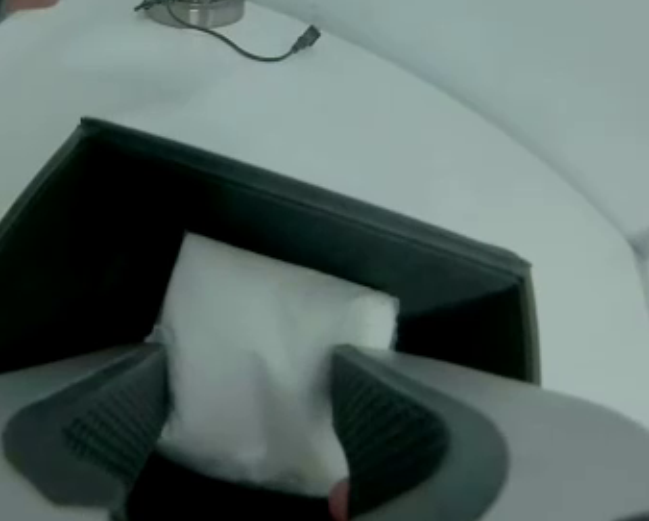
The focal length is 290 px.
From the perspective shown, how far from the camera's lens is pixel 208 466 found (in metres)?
0.10

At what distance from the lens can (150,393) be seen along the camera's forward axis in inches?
3.16

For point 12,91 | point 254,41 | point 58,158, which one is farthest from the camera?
point 254,41

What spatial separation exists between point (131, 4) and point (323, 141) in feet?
1.30

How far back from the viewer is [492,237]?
27.4 centimetres

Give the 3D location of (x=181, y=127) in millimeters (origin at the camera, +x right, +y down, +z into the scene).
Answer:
(-120, -113, 210)

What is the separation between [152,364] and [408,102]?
36.6 centimetres

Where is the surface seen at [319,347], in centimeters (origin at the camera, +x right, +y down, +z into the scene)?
(-0.1, 3.1, 10.6)

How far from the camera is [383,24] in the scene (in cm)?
34.0

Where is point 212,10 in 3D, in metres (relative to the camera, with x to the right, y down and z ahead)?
(-0.129, -0.324, 0.270)

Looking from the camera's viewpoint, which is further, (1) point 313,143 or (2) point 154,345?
(1) point 313,143

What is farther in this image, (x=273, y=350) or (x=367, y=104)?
(x=367, y=104)

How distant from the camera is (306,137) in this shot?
25.0 centimetres

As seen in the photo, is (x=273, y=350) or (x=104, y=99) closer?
(x=273, y=350)

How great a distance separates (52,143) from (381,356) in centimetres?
28.1

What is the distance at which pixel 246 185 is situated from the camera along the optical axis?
3.78 inches

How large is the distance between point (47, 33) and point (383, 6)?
48.3cm

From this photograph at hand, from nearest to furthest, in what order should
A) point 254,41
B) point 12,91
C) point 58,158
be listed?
point 58,158, point 12,91, point 254,41

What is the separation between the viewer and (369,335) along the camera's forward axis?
0.11m

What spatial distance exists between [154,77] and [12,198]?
0.18 meters

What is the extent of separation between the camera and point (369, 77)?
32.7 centimetres

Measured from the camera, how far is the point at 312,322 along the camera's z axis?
10.6cm

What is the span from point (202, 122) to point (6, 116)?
0.682 feet
